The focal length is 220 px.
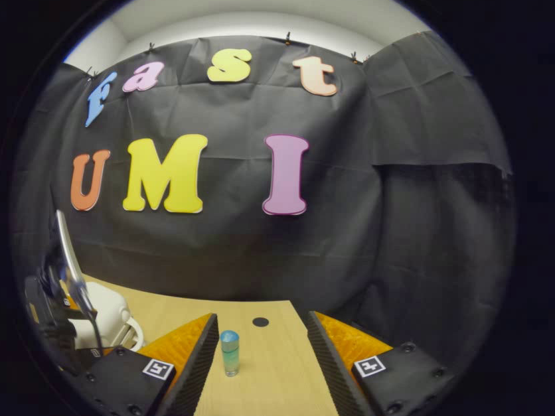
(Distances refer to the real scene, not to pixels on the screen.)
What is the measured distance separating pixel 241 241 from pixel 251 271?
144mm

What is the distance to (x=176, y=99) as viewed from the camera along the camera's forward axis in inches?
29.53

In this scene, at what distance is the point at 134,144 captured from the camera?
72.3cm

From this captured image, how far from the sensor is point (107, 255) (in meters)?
0.712

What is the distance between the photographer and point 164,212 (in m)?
0.756

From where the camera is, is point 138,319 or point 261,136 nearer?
point 138,319

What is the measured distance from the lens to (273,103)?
2.724 feet

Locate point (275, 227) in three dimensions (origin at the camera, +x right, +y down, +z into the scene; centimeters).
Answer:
(-0.5, 8.2, 83.6)

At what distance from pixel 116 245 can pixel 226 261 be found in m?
0.495

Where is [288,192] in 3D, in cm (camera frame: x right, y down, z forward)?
(4.3, -6.9, 83.8)

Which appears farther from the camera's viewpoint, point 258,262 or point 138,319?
point 258,262

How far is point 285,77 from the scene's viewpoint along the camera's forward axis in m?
0.819

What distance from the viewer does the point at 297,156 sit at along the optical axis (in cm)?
84.0

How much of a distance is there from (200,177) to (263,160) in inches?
9.79

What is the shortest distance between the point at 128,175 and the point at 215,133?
402 millimetres

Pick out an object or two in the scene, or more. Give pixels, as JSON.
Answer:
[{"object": "bottle", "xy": [230, 352]}, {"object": "suitcase", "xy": [105, 318]}]

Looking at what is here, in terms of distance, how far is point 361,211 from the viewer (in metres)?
0.911
